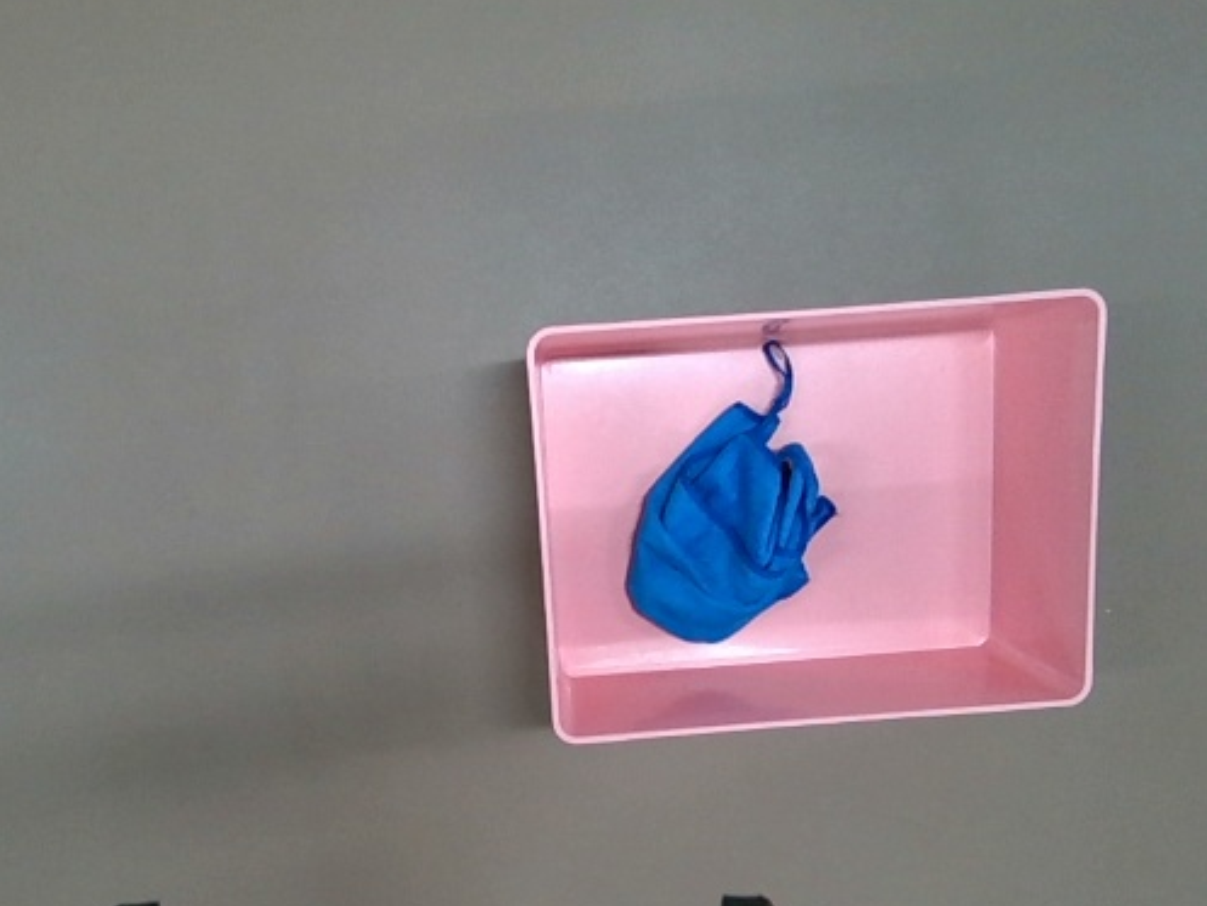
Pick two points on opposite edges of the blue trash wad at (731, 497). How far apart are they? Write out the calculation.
Real span ≈ 10.4 cm
Endpoints: (679, 455), (805, 557)
Span in the image = √((805 − 679)² + (557 − 455)²) = 162 px
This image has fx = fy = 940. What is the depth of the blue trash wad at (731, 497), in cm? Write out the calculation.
Depth = focal length × real span / span in the image = 940 × 10.4 / 162 = 60.3 cm
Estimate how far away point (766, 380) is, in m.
0.613
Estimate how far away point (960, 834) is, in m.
0.673
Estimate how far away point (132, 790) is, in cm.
66.8
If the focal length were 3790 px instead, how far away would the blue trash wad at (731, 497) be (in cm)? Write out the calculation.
Depth = focal length × real span / span in the image = 3790 × 10.4 / 162 = 243.3 cm
